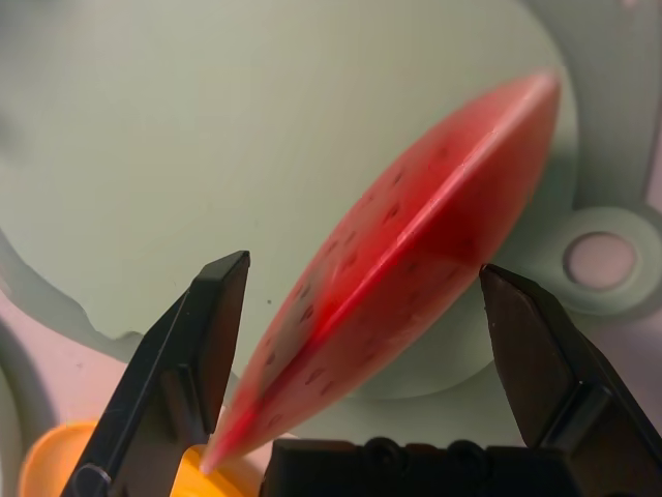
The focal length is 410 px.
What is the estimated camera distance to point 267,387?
0.393 feet

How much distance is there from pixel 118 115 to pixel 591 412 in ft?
0.763

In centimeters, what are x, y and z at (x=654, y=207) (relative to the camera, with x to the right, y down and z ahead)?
(10.4, -1.4, 13.0)

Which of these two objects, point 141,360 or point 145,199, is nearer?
point 141,360

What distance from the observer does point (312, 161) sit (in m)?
0.170

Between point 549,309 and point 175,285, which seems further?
point 175,285

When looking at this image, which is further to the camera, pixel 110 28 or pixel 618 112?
pixel 110 28

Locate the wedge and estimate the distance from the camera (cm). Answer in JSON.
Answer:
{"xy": [402, 269], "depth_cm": 10.8}

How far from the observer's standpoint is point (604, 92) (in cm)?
12.8

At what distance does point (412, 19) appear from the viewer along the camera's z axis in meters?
0.146

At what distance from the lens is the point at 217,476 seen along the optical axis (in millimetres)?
218

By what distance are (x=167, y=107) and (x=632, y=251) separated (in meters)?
0.202

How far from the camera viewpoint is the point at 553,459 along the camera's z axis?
60mm

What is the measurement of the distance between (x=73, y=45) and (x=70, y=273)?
13.3cm

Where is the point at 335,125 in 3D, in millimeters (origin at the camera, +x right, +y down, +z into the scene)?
(2, -50, 163)

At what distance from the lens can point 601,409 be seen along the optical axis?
2.97 inches

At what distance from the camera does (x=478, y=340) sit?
159mm

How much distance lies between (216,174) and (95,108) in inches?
3.44
